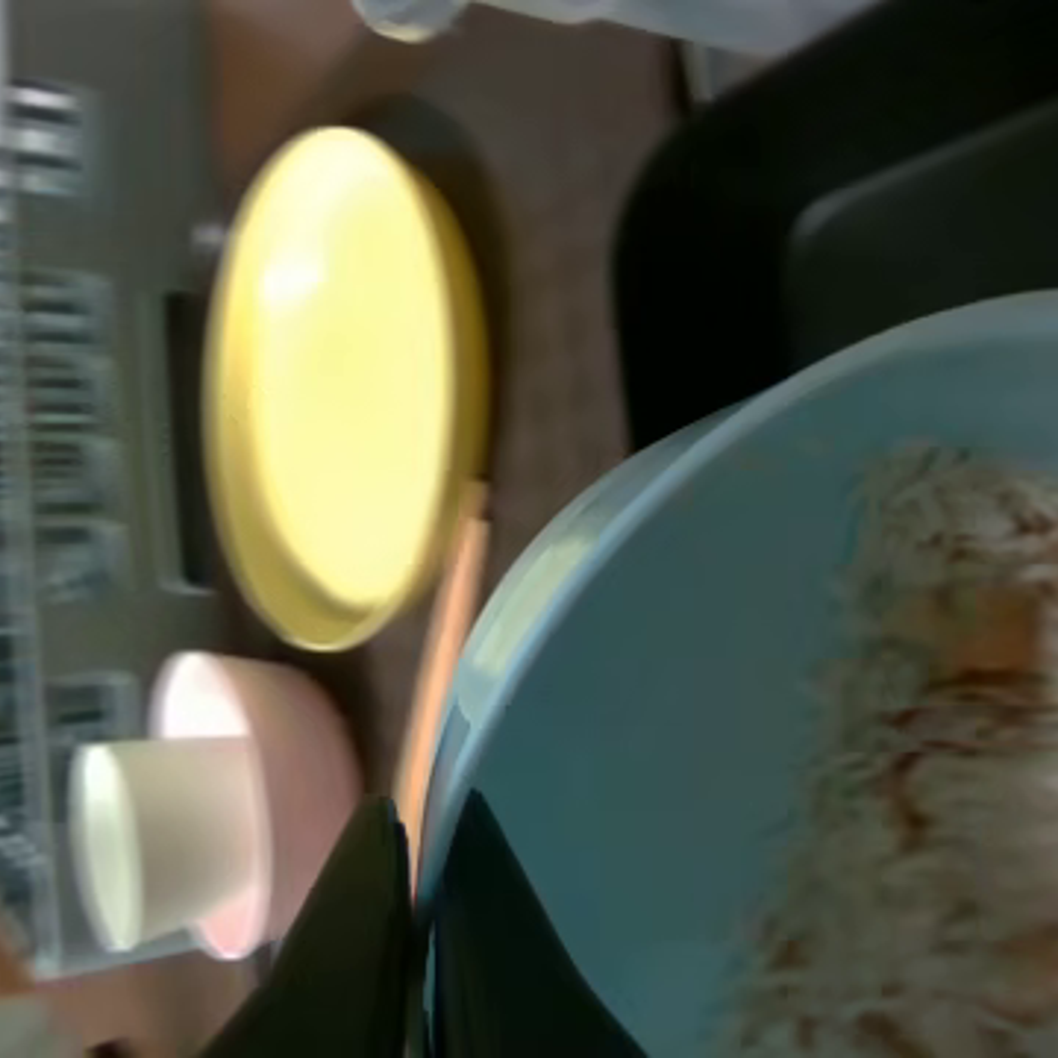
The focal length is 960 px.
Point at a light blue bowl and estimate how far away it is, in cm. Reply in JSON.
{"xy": [656, 633], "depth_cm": 11.1}
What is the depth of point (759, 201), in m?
0.190
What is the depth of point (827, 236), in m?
0.188
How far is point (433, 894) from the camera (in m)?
0.074
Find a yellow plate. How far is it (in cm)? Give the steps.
Position in the image: (348, 377)
Edges: (345, 130), (345, 645)
Size in the image = 645 − 130 = 515 px
Physical size ≈ 17.7 cm
Distance from the camera = focal length × physical size ÷ size in the image = 960 × 17.7 ÷ 515 = 33.0 cm
